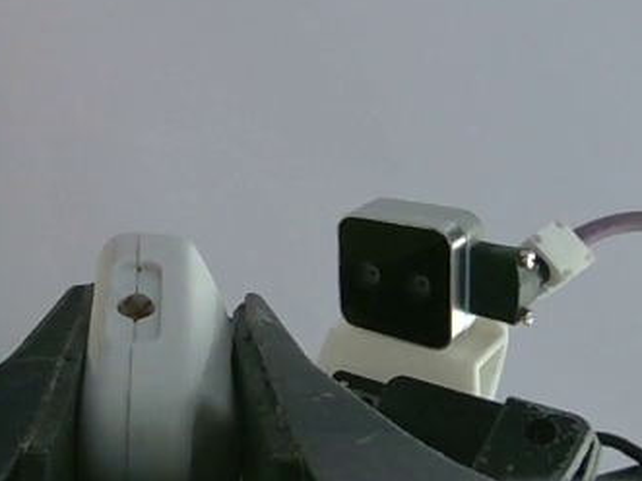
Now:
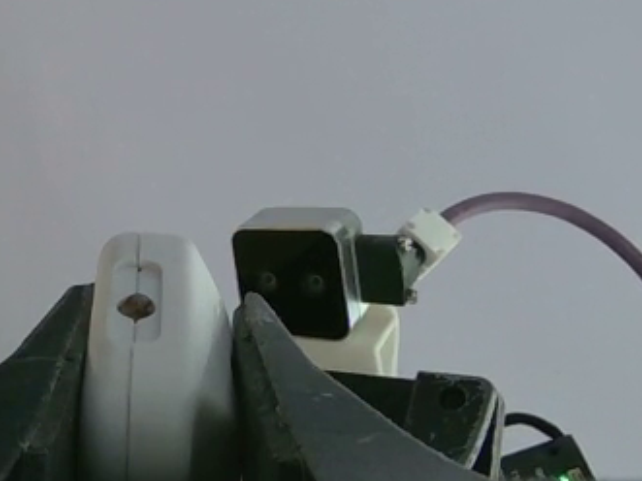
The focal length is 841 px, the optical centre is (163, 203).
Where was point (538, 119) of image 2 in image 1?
[562, 95]
